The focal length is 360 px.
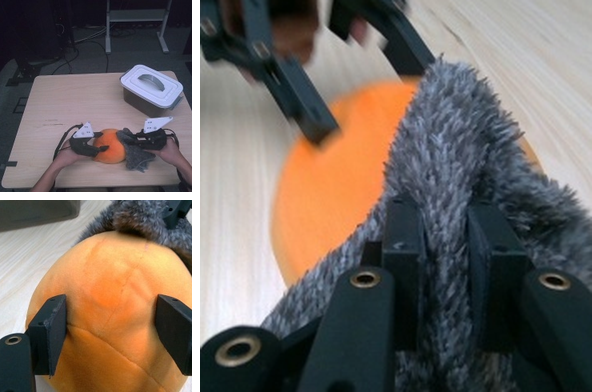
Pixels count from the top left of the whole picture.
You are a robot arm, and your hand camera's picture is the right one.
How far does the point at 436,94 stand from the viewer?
9.4 centimetres

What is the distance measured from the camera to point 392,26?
180 mm

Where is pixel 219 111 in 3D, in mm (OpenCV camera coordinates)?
(-153, -74, 313)

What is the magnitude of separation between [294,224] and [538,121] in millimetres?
223

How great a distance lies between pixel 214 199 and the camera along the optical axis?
0.25 m

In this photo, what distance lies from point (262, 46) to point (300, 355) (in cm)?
13.5

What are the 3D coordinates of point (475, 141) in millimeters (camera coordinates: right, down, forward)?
(20, -14, 89)

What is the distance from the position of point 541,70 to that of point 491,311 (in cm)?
30.9

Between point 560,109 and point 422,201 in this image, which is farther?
point 560,109

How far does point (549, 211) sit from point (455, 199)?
26mm

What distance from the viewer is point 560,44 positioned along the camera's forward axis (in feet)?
1.16

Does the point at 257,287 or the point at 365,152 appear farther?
the point at 257,287

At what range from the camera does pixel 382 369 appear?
0.156 feet

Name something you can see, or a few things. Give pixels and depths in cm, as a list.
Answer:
- ball (332, 184): 12.5 cm
- cloth (465, 162): 8.8 cm

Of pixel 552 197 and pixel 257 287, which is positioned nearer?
pixel 552 197

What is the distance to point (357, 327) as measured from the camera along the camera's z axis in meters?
0.06

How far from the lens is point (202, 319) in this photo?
0.19 metres

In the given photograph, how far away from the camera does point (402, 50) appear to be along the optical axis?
18.2 cm
